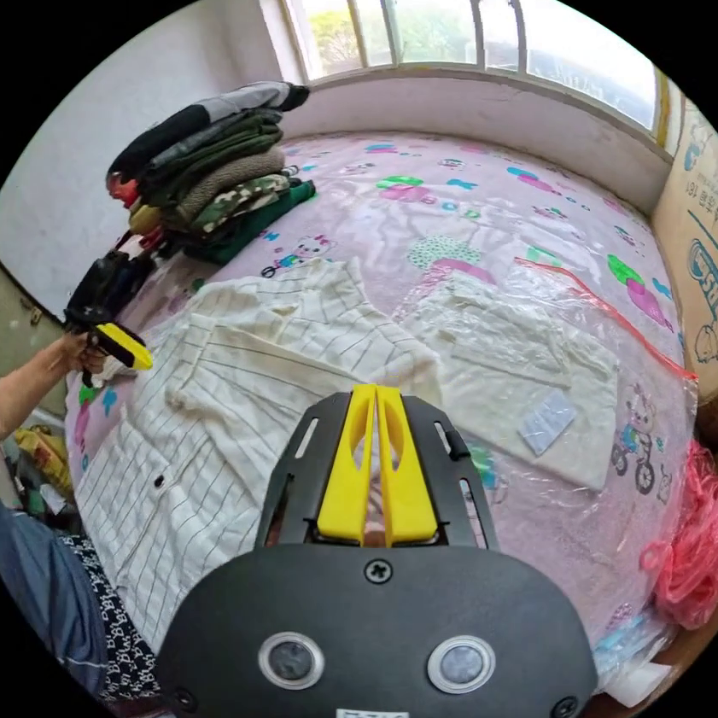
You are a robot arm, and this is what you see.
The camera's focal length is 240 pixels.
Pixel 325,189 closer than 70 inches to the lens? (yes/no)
yes
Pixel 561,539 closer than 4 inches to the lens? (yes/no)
no
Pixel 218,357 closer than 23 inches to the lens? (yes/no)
yes
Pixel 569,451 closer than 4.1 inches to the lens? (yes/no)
no
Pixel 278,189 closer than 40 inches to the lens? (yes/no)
yes
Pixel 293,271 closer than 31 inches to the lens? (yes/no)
yes
